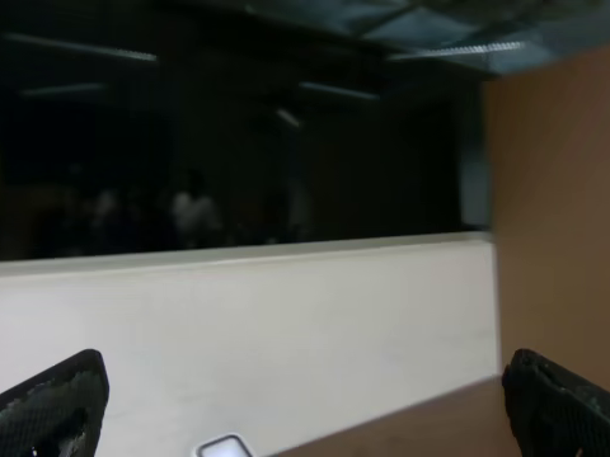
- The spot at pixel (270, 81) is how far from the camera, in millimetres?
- 952 millimetres
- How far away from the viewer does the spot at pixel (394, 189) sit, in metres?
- 1.093 metres
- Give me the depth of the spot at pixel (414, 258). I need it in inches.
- 35.8 inches
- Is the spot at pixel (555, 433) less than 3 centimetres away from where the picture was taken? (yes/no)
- no
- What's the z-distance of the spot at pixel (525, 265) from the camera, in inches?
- 38.5 inches
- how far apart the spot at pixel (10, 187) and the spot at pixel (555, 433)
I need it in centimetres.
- 82.2 centimetres
